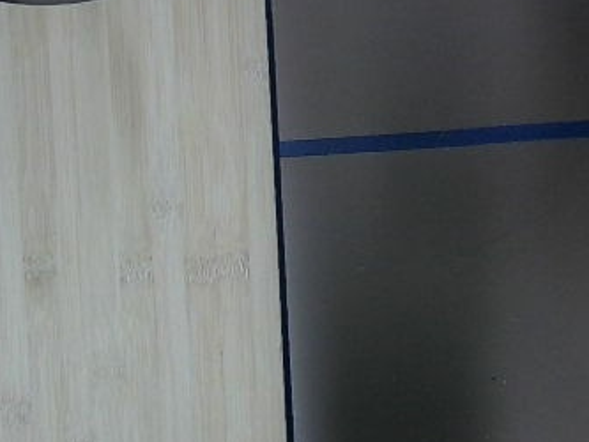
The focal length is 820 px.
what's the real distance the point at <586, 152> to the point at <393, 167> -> Approx. 11.1 cm
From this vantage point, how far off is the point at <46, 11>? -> Approx. 46.6 cm
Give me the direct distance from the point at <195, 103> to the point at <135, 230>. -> Approx. 8.2 cm
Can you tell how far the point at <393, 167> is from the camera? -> Approx. 48.6 cm
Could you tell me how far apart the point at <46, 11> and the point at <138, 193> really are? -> Approx. 11.7 cm
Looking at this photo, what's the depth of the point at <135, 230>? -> Approx. 47.9 cm
